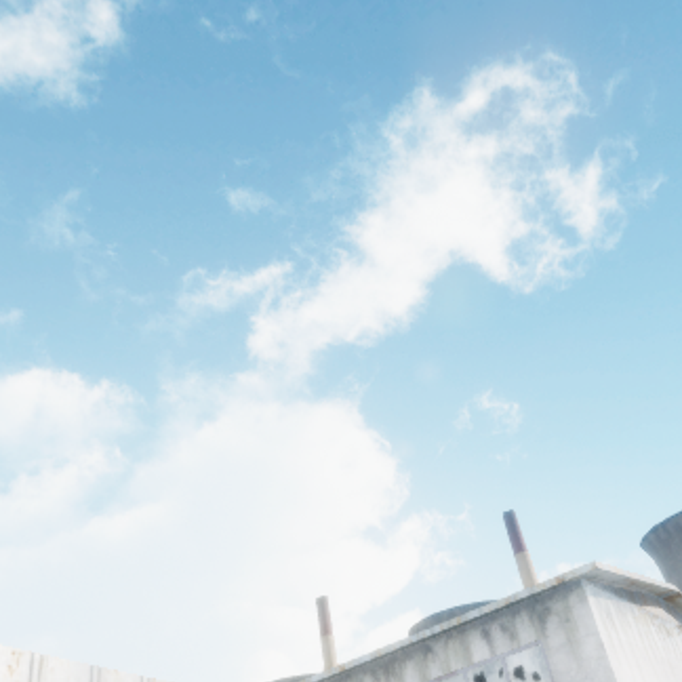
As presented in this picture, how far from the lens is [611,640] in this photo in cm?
1449

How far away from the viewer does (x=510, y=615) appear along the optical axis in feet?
51.3

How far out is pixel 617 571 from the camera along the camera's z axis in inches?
618

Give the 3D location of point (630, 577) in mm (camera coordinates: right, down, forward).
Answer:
(7754, 6439, 16499)

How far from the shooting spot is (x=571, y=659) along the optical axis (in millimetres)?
14225

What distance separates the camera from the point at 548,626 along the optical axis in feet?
48.9

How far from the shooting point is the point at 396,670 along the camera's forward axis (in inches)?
667

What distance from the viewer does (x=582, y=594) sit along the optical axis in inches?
581

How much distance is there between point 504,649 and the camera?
15.3 m

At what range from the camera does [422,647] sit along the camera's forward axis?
55.0ft

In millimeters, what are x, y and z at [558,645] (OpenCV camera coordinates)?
(5160, 7267, 14559)
